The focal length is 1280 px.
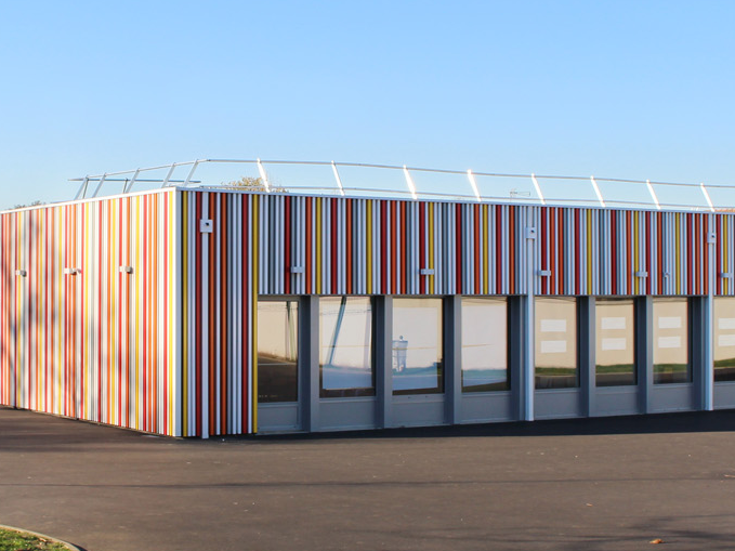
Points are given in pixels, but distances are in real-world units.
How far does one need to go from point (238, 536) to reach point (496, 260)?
1311 centimetres

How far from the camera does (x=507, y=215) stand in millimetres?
24130

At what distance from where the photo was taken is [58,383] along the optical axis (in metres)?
23.9

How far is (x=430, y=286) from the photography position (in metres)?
23.1

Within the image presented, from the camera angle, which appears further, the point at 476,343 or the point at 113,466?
the point at 476,343

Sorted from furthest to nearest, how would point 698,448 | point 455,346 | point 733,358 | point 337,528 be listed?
point 733,358, point 455,346, point 698,448, point 337,528

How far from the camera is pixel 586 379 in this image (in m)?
25.2

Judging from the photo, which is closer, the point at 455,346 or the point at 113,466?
the point at 113,466

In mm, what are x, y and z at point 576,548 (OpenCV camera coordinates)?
(1807, 2366, 11282)

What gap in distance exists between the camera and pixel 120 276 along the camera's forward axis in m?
21.8

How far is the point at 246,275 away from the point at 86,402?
421cm

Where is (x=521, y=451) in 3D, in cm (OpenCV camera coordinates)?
(225, 259, 1899)

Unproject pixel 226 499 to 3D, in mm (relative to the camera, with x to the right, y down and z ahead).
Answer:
(-1525, 2423, 13843)

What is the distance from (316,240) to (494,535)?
1071cm

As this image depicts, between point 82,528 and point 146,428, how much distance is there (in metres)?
9.23

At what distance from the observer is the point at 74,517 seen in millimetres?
12380

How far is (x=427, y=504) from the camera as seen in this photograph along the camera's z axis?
1370 centimetres

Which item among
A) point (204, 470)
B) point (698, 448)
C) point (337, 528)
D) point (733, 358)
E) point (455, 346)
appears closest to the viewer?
point (337, 528)

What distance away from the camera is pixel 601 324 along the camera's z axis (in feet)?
84.1

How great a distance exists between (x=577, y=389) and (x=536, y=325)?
1.65 metres

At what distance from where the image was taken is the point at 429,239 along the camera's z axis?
911 inches

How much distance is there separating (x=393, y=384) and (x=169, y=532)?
1115 centimetres

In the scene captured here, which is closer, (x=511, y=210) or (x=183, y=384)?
(x=183, y=384)
